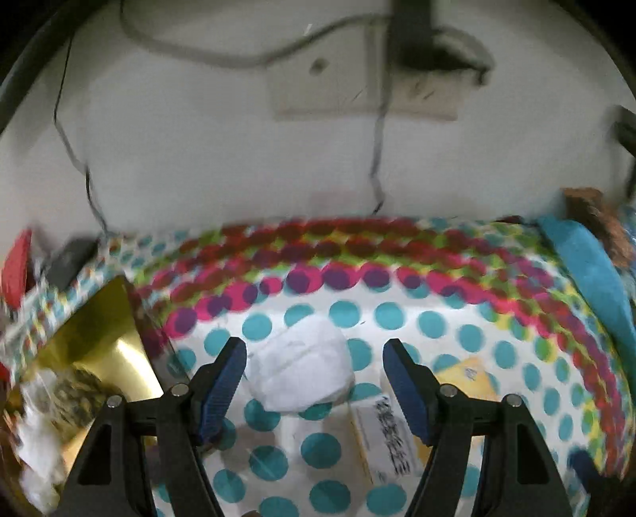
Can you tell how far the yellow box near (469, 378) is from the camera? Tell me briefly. The distance from the camera to the yellow box near (469, 378) is 11.2 cm.
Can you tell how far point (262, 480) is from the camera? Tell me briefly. The distance from the camera to point (262, 480) is 11.0 cm.
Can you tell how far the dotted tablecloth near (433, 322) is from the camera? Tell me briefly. The distance from the camera to the dotted tablecloth near (433, 322) is 17.1 cm.
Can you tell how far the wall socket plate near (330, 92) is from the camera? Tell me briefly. The distance from the camera to the wall socket plate near (330, 92) is 16.3 cm.
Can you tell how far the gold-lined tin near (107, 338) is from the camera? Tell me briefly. The distance from the camera to the gold-lined tin near (107, 338) is 17.3 cm.
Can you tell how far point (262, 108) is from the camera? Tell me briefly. The distance from the camera to point (262, 108) is 17.8 cm.
